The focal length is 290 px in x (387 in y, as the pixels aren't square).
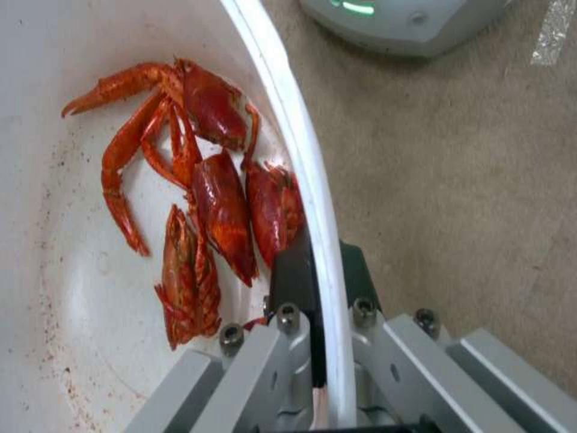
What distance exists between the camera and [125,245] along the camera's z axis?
208 mm

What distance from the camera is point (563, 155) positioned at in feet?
1.911

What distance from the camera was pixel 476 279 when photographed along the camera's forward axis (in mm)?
639

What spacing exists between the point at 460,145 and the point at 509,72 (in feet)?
0.465

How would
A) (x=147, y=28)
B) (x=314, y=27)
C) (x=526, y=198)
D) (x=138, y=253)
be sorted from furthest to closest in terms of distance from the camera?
(x=314, y=27)
(x=526, y=198)
(x=138, y=253)
(x=147, y=28)

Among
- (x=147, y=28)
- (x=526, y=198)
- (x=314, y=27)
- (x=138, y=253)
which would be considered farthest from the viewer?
(x=314, y=27)

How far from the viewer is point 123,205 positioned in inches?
7.95

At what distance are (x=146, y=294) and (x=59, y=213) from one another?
3.12 inches

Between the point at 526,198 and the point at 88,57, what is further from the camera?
the point at 526,198

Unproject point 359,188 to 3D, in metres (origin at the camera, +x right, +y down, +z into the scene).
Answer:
(0.174, -0.054, 0.716)

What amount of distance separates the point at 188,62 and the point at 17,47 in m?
0.096

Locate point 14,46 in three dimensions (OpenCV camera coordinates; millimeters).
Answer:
(-157, -74, 166)

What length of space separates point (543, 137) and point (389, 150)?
29.9 cm

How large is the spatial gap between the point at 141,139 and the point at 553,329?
0.788 m

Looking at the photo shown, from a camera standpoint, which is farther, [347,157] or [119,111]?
[347,157]

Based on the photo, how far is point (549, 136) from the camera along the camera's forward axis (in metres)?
0.589

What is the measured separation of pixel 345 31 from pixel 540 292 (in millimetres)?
575

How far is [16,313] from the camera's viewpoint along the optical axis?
0.639 ft

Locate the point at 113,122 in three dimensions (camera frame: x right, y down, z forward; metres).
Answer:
(-0.122, -0.050, 0.202)

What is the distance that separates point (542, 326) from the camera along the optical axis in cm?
60.4

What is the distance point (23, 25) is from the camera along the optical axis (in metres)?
0.163

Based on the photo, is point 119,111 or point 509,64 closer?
point 119,111

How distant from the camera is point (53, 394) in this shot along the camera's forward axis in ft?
0.646
